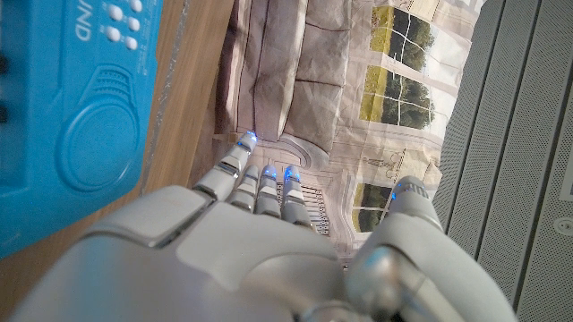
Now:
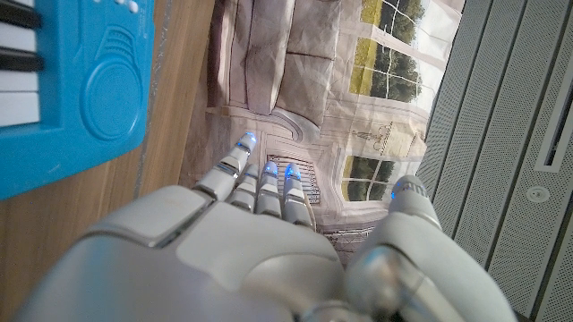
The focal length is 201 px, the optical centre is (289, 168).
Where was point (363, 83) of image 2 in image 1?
[374, 110]
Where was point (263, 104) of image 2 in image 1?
[271, 130]
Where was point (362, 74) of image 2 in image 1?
[372, 101]
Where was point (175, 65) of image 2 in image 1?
[182, 95]
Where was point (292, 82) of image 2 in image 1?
[301, 109]
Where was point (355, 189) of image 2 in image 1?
[367, 218]
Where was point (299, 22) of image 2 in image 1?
[308, 51]
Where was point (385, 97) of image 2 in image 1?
[397, 123]
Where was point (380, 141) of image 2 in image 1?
[392, 169]
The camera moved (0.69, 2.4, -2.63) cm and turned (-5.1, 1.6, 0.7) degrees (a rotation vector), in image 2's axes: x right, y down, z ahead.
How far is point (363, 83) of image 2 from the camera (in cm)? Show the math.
In image 1: (374, 110)
Lens distortion: small, but non-square pixels can throw off triangulation
Depth by eye ≈ 61.8 cm
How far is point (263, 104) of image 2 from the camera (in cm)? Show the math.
In image 1: (271, 130)
Lens distortion: small
With the camera's turn undone = (271, 130) rotated by (5.1, -1.6, -0.7) degrees = (264, 111)
Parallax in y = 111 − 104 = 7 px, too small to triangulate
Depth by eye ≈ 60.4 cm
